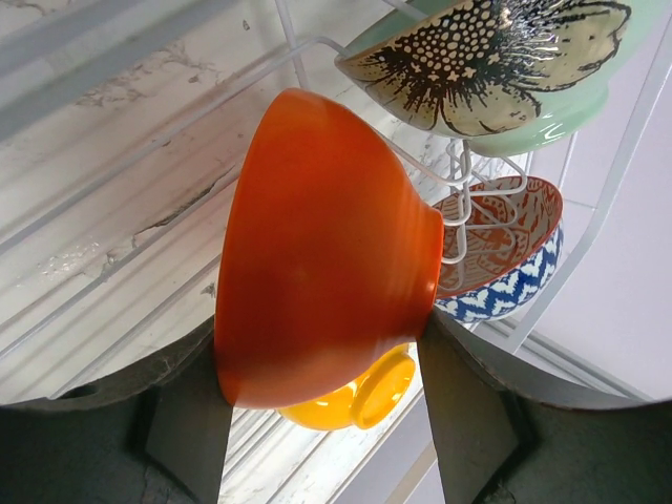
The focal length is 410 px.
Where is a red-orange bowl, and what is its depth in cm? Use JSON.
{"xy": [316, 252], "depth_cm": 10.1}
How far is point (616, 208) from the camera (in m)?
0.467
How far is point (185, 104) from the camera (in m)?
0.165
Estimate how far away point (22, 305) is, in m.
0.155
